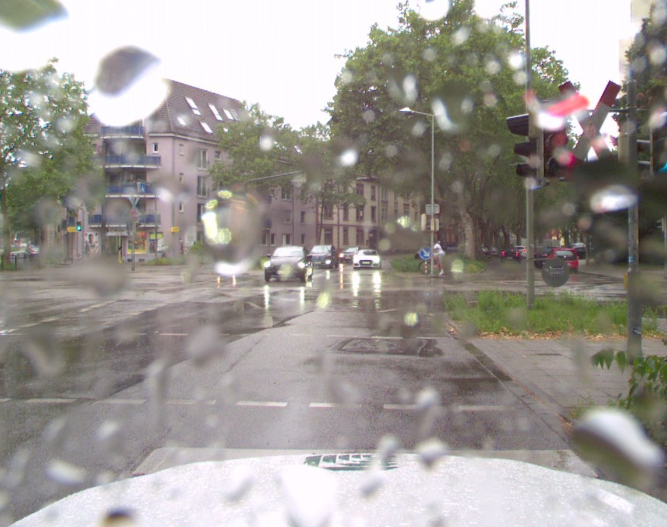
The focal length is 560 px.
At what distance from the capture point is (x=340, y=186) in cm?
6838

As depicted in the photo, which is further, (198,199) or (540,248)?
(198,199)

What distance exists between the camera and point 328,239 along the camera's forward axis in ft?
251

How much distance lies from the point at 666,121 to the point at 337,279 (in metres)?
19.2

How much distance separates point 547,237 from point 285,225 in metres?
61.5

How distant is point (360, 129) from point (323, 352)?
2747cm

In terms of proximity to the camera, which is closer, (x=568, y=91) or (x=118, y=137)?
(x=568, y=91)

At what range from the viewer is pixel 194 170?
55776mm

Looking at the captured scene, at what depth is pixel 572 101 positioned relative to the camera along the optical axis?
6.92 m

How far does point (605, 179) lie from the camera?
274 inches

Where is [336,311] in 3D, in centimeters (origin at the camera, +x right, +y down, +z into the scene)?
(6, 101, 1214)

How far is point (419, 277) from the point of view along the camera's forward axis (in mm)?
27410

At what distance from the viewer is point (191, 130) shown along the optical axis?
55410 mm

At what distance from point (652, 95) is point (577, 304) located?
5.70 metres

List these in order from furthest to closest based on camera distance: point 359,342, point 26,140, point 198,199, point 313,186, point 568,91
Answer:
point 313,186 → point 198,199 → point 26,140 → point 359,342 → point 568,91

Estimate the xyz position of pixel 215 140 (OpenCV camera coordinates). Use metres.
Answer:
(-12.13, -12.47, 57.48)

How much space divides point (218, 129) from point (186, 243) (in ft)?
41.4

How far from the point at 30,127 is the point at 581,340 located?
37494 mm

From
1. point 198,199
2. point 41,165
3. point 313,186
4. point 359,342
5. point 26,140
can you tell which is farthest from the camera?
point 313,186

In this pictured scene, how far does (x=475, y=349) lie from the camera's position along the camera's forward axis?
7.83 metres

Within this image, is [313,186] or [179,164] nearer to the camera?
[179,164]

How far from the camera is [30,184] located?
3489cm

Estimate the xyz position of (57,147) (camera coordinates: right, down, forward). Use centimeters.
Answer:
(-1877, -788, 3852)
